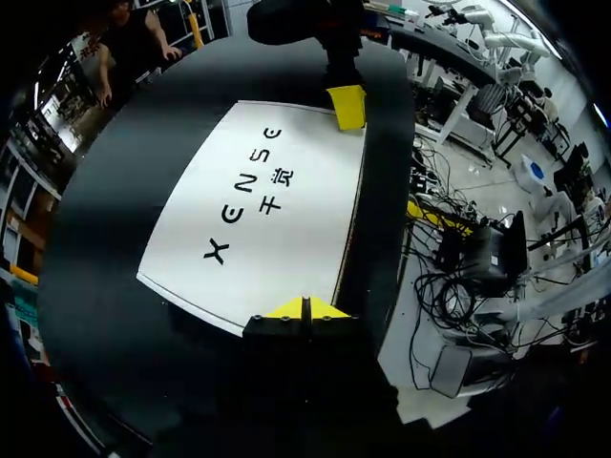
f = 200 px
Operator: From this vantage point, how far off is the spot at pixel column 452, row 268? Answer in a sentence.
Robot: In this image, the depth of the spot at pixel column 452, row 268 is roughly 77.3 centimeters.
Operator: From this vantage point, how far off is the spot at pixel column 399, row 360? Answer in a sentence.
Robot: In this image, the depth of the spot at pixel column 399, row 360 is roughly 64.4 centimeters.
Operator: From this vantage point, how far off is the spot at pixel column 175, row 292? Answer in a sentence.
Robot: In this image, the depth of the spot at pixel column 175, row 292 is roughly 10.5 centimeters.
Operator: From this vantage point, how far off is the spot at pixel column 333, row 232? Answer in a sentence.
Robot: In this image, the depth of the spot at pixel column 333, row 232 is roughly 12.3 centimeters.
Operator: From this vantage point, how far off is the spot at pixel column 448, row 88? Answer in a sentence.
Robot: In this image, the depth of the spot at pixel column 448, row 88 is roughly 116.0 centimeters.
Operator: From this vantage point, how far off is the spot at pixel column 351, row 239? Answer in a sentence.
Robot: In this image, the depth of the spot at pixel column 351, row 239 is roughly 16.4 centimeters.
